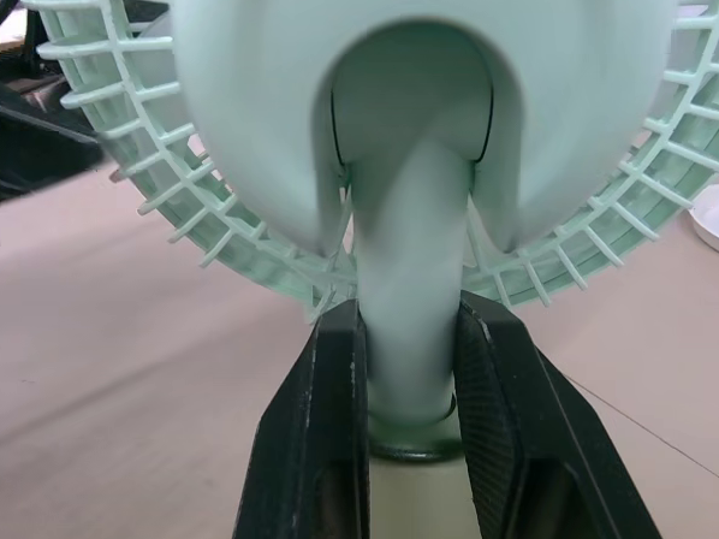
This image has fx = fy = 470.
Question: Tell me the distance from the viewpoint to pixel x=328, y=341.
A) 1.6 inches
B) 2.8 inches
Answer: B) 2.8 inches

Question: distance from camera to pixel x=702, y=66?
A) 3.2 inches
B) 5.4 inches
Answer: A) 3.2 inches

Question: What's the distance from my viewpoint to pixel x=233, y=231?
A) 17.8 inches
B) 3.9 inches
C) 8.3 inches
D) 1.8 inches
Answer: B) 3.9 inches

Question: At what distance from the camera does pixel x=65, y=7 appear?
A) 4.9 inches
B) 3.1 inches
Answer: B) 3.1 inches

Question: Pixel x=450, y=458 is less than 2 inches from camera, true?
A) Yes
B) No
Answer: B) No

